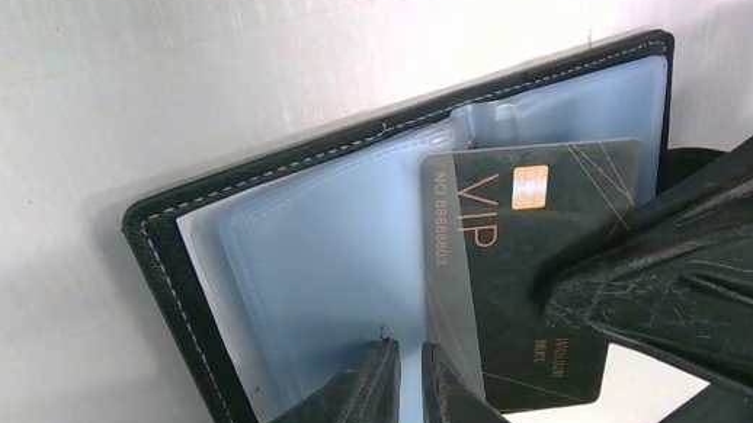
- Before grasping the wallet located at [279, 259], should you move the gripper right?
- No.
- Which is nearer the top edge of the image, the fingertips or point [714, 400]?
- The fingertips.
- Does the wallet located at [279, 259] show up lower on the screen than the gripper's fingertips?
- No.
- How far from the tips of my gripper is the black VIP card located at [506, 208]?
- 4 cm.
